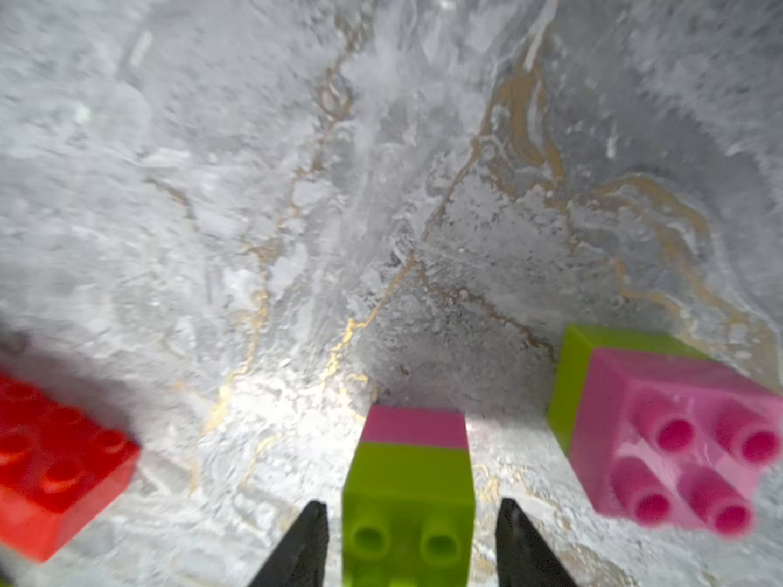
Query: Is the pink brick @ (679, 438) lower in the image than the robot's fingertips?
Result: No.
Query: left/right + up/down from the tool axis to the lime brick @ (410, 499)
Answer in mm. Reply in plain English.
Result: 1 mm to the left and 17 mm up in the end effector's frame.
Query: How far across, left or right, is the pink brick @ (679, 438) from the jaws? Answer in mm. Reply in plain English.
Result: About 55 mm to the right.
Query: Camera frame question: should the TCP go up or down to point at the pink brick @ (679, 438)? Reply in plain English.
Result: Up, in the camera frame.
